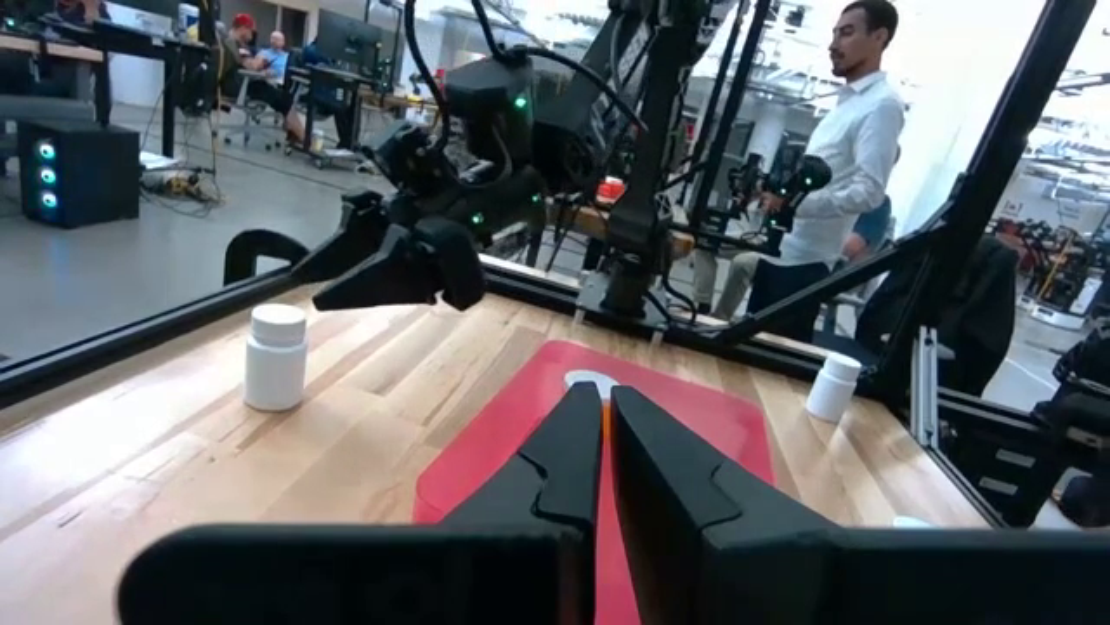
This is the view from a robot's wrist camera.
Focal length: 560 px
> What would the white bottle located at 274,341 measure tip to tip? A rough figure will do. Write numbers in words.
Eight centimetres.
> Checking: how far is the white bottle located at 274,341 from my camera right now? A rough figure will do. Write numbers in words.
Thirty-nine centimetres.
